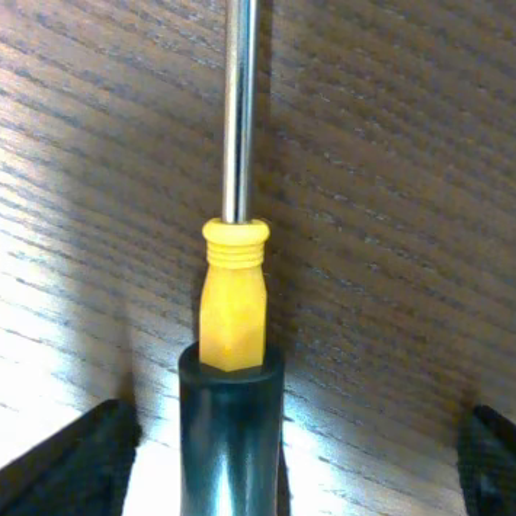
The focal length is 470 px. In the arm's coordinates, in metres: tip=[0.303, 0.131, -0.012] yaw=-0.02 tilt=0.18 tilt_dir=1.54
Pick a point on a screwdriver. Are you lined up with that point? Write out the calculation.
Screwdriver: pixel (231, 368)
Where the gripper would land: (293, 421)
Offset right in the picture: about -0.010 m
Offset up in the picture: about 0.020 m
Picture right, in the arm's axes = (cos(yaw), sin(yaw)) = (cos(-0.02), sin(-0.02)) = (1.000, -0.020)
Picture up, in the arm's axes = (-sin(yaw), cos(yaw)) = (0.020, 1.000)
Move = offset right * picture right + offset up * picture up = -0.010 * (1.000, -0.020) + 0.020 * (0.020, 1.000) = (-0.010, 0.020) m
New position = tip + move = (0.303, 0.131) + (-0.010, 0.020) = (0.293, 0.151) m
Length of the move = sqrt((-0.010)^2 + 0.020^2) = 0.022 m
Lined up (within 0.02 m)? 0.022 >= 0.02, so no
